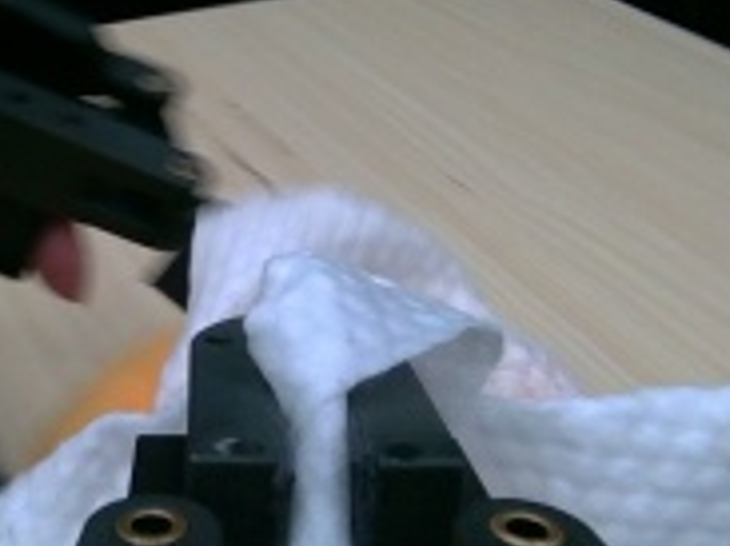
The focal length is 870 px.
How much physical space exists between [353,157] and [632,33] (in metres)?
0.253

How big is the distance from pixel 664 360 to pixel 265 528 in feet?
0.893

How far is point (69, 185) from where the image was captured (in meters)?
0.158

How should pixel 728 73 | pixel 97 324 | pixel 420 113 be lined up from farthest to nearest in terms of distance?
pixel 728 73, pixel 420 113, pixel 97 324

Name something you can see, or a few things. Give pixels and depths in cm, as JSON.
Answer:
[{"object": "white wipe", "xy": [313, 444], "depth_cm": 8.4}]

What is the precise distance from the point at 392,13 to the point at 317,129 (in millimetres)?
165

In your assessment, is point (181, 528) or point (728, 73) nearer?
point (181, 528)

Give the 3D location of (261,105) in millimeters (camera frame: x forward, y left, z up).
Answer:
(436, 53, 83)

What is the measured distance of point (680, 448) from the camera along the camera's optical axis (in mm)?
103

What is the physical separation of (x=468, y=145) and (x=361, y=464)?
14.32 inches

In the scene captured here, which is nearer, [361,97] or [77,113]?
[77,113]

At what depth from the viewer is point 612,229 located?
15.23 inches

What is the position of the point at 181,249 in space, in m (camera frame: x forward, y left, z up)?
(0.167, 0.036, 0.005)

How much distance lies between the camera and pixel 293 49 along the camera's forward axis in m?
0.494

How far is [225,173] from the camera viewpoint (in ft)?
1.247

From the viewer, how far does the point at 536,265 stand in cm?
35.7

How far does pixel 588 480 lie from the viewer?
4.04 inches

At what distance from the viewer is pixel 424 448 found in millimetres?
77
